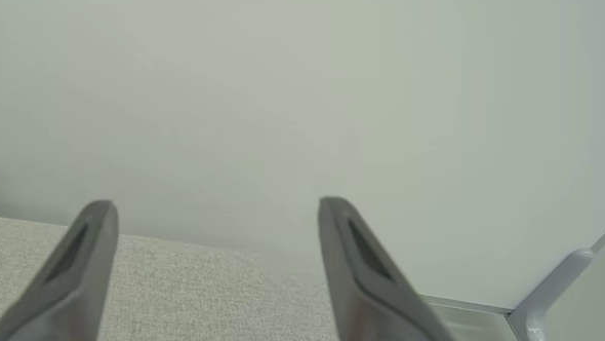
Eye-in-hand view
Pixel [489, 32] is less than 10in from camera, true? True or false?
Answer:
False
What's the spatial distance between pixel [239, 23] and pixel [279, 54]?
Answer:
~2.2in
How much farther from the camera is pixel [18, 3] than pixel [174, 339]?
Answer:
~5.8in
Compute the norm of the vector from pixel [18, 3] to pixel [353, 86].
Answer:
~14.2in
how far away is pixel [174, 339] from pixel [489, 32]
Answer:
~17.9in
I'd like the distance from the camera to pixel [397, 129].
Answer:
~24.5in
